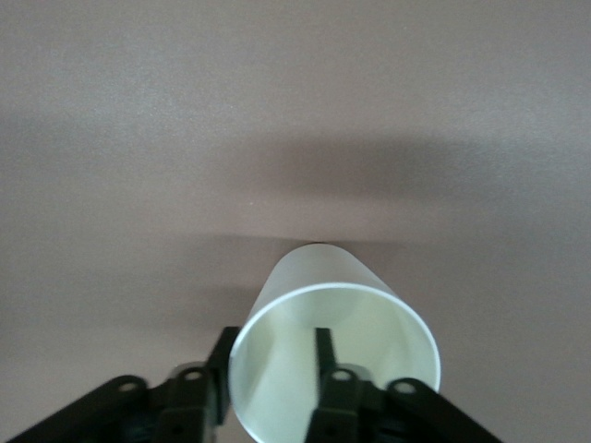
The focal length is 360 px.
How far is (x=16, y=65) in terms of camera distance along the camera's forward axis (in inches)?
6.95

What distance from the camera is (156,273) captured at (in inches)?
8.04

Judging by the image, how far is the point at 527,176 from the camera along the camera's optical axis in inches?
7.74

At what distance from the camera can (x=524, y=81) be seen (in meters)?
0.184

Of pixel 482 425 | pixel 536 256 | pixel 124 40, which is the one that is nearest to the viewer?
pixel 124 40

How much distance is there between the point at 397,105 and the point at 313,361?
0.139m

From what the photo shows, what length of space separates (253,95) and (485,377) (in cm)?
22.2

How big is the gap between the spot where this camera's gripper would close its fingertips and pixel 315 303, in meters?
0.051

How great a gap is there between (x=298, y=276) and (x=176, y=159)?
9.9 cm

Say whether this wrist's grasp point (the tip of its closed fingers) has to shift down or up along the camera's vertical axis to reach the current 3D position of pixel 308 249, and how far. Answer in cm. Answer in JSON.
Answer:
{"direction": "up", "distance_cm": 5.0}

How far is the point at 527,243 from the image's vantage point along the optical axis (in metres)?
0.206

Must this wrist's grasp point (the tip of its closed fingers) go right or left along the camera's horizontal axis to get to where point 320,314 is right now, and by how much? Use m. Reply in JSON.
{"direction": "right", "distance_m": 0.024}

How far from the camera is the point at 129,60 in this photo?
0.581 feet

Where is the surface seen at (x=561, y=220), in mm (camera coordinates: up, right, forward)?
(3, 151, 203)

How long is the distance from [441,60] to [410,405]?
16.2 cm

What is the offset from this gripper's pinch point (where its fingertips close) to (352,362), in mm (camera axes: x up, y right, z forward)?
(-7, 37, 15)

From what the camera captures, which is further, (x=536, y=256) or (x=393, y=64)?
(x=536, y=256)

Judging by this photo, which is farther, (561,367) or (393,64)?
(561,367)

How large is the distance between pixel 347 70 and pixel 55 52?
145 mm

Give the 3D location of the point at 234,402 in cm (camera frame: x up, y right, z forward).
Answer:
(-6.4, -2.3, 12.9)

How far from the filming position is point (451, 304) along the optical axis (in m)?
0.214

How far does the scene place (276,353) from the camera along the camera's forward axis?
0.180 m

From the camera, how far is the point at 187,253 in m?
0.202

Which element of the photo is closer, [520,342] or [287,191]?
[287,191]

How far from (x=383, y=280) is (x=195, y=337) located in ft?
0.385

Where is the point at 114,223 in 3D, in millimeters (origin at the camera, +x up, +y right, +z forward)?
(1, -101, 197)

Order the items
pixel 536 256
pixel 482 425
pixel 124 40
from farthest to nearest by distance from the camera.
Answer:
1. pixel 482 425
2. pixel 536 256
3. pixel 124 40
